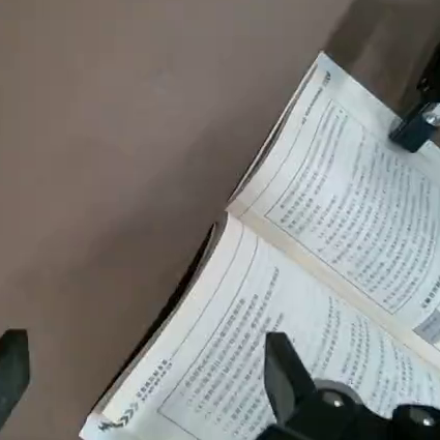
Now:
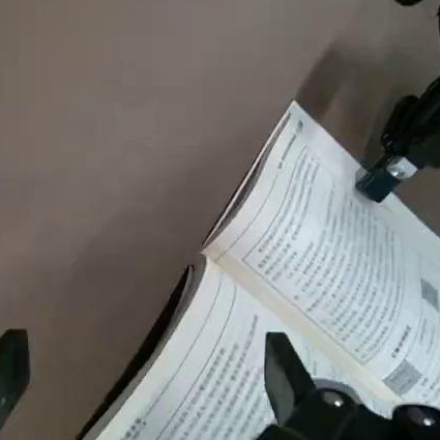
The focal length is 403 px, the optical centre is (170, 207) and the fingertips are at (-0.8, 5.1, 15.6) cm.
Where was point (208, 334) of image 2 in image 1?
[228, 286]
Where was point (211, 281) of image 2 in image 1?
[232, 236]
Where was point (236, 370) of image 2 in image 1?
[256, 318]
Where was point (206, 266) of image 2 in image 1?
[227, 223]
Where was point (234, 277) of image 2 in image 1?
[257, 232]
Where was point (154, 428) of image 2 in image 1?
[179, 368]
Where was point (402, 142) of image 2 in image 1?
[439, 86]
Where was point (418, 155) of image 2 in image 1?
out of view
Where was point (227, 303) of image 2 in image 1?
[247, 257]
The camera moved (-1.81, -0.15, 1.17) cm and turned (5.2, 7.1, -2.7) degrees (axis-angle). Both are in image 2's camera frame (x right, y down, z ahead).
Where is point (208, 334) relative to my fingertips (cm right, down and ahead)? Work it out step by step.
Same point in image 1: (228, 286)
Lens distortion: small
Without the rotation = (228, 286) rotated by (-5.2, -7.1, 2.7) degrees = (174, 325)
Shift in x = 174 - 208 = -34 px
Pixels from centre = 174 - 170 = 4 px
Depth = (focal length * move right - pixels from centre * move ahead) / shift = (403 * (-1.81) - 4 * 1.17) / (-34) = (-729.43 - 4.68) / (-34) = -734.11 / (-34) = 21.6 cm
Right of the camera = (x - centre x) * depth / focal length = (208 - 170) * 21.6 / 403 = 2.0 cm
Down from the camera = (y - centre y) * depth / focal length = (334 - 207) * 21.6 / 403 = 6.8 cm
From the fingertips = (right, down, depth) - fingertips = (2.0, 6.8, 21.6) - (-0.8, 5.1, 15.6) = (2.8, 1.7, 6.0) cm
Between the fingers? no
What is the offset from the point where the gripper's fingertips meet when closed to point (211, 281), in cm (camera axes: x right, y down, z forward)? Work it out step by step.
Same point in image 1: (232, 236)
Lens distortion: small
Without the rotation = (232, 236) rotated by (-5.2, -7.1, 2.7) degrees = (180, 274)
Shift in x = 180 - 211 = -31 px
Pixels from centre = 180 - 170 = 10 px
Depth = (focal length * move right - pixels from centre * move ahead) / shift = (403 * (-1.81) - 10 * 1.17) / (-31) = (-729.43 - 11.7) / (-31) = -741.13 / (-31) = 23.9 cm
Right of the camera = (x - centre x) * depth / focal length = (211 - 170) * 23.9 / 403 = 2.4 cm
Down from the camera = (y - centre y) * depth / focal length = (281 - 207) * 23.9 / 403 = 4.4 cm
From the fingertips = (right, down, depth) - fingertips = (2.4, 4.4, 23.9) - (-0.8, 5.1, 15.6) = (3.2, -0.7, 8.3) cm
Between the fingers? no
